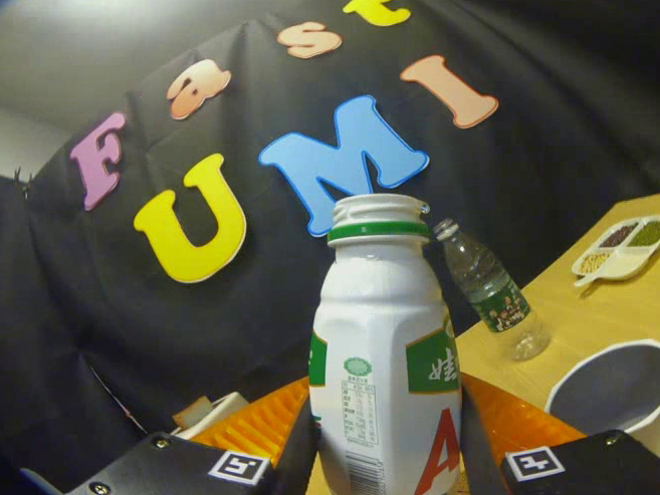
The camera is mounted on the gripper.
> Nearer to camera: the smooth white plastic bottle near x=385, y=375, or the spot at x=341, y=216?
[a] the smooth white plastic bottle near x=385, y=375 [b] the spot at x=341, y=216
a
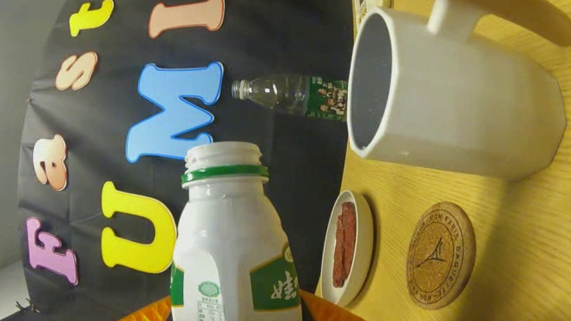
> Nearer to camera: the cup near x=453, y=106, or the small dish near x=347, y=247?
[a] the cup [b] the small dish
a
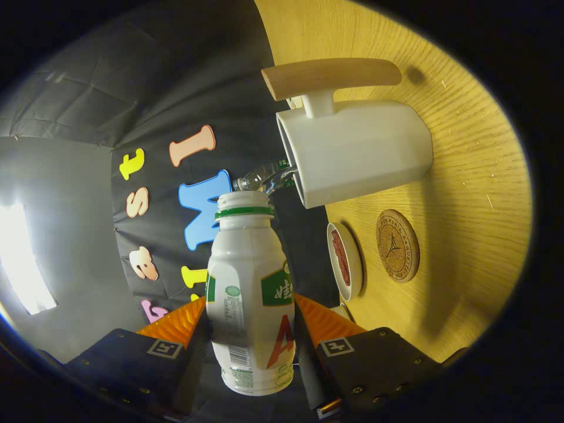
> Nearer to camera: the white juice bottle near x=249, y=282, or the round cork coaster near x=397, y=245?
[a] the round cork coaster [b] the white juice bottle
b
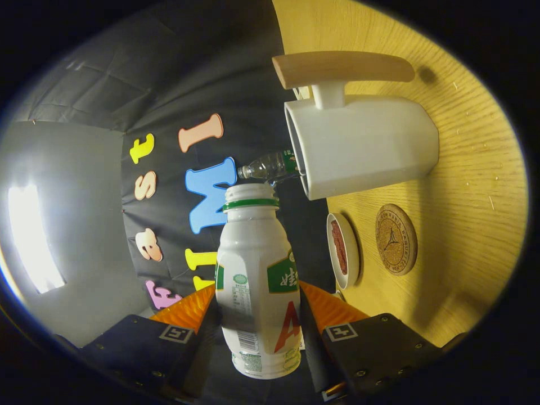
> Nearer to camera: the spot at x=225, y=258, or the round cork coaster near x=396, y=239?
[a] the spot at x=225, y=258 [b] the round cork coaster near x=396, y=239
a
